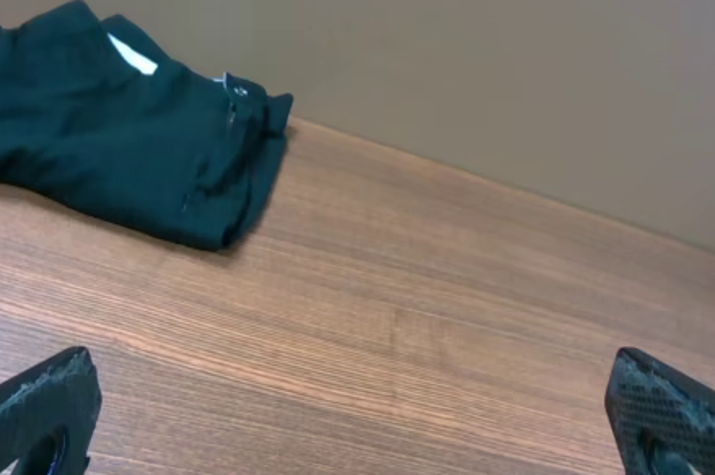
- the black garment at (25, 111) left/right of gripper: Left.
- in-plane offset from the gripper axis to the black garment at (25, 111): Left 250 millimeters, down 49 millimeters.
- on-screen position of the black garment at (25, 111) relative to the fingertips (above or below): Above.
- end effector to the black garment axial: 307 millimeters.
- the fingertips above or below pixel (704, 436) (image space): Above.
